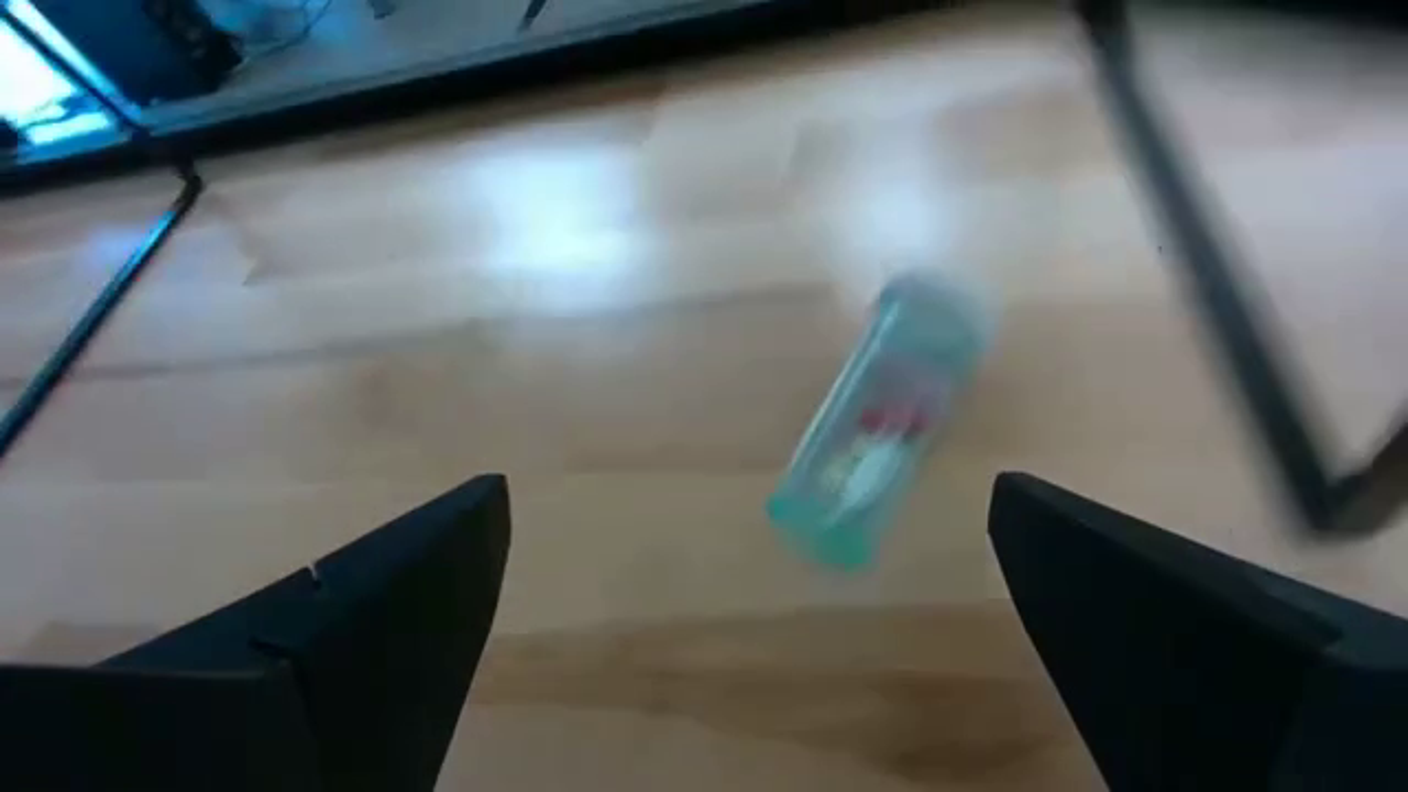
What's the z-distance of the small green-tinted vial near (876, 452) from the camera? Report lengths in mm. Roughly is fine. 155 millimeters
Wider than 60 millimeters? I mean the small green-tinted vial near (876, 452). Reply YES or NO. NO
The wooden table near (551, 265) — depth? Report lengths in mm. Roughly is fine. 233 millimeters
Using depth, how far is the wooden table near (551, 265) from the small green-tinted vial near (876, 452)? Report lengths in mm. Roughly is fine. 129 millimeters
